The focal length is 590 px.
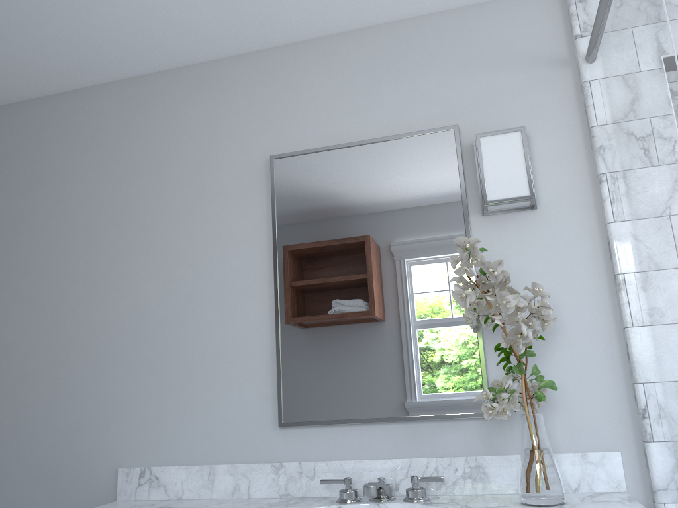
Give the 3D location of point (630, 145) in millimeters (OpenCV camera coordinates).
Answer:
(1965, -729, 3956)

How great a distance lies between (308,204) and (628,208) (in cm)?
271

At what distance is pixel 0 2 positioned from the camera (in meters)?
1.99

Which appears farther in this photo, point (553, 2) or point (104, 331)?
point (104, 331)

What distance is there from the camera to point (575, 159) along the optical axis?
1.92 m

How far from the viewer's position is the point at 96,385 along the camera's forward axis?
2203 millimetres

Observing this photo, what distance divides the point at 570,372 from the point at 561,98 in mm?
909

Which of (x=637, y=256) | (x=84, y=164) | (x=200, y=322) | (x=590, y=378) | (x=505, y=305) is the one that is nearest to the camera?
(x=505, y=305)

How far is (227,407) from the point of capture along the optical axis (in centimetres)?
205

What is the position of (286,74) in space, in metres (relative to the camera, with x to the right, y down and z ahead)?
(-0.20, -0.70, 2.28)

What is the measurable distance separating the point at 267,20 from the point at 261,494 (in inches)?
65.7

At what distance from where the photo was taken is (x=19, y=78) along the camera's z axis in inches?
96.0

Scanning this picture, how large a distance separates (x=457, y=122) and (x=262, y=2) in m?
0.80

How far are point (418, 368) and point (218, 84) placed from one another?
4.47 feet

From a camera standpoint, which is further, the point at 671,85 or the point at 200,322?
the point at 671,85

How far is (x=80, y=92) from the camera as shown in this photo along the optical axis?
8.32ft

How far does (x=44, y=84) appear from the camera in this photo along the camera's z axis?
2.49 m

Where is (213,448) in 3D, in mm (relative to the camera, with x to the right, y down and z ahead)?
(-434, 673, 2032)

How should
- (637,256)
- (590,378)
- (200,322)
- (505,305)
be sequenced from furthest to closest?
(637,256) > (200,322) > (590,378) > (505,305)

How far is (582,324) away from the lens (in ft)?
5.93

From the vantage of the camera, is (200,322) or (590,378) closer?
(590,378)

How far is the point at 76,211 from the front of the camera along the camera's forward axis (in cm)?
240

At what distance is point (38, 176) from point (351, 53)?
142 cm
